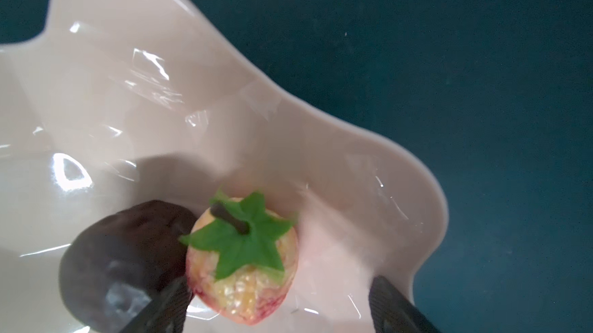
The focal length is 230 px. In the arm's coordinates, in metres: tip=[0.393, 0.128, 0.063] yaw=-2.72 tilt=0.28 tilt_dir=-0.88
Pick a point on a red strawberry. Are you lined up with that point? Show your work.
Red strawberry: pixel (241, 273)
Where the gripper would land: (270, 295)
Gap right in the picture ≈ -0.011 m
Gap up in the picture ≈ 0.016 m
Picture right, in the arm's axes = (cos(yaw), sin(yaw)) = (cos(-2.72), sin(-2.72)) = (-0.912, -0.409)
Picture up, in the arm's axes = (-sin(yaw), cos(yaw)) = (0.409, -0.912)
Move = gap right · picture right + gap up · picture up = -0.011 · (-0.912, -0.409) + 0.016 · (0.409, -0.912) = (0.017, -0.010) m
Goal = tip + move = (0.393, 0.128) + (0.017, -0.010) = (0.410, 0.118) m
Distance to move = √(0.017² + (-0.010)²) = 0.01972 m
Lined up (within 0.02 m)? 0.01972 < 0.02, so yes
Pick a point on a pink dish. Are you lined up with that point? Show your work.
Pink dish: pixel (83, 106)
Where the gripper would land: (270, 295)
Gap right in the picture ≈ -0.083 m
Gap up in the picture ≈ 0.072 m
Picture right, in the arm's axes = (cos(yaw), sin(yaw)) = (cos(-2.72), sin(-2.72)) = (-0.912, -0.409)
Picture up, in the arm's axes = (-sin(yaw), cos(yaw)) = (0.409, -0.912)
Move = gap right · picture right + gap up · picture up = -0.083 · (-0.912, -0.409) + 0.072 · (0.409, -0.912) = (0.105, -0.032) m
Goal = tip + move = (0.393, 0.128) + (0.105, -0.032) = (0.498, 0.096) m
Distance to move = √(0.105² + (-0.032)²) = 0.110 m
Lined up (within 0.02 m)? 0.110 ≥ 0.02, so no
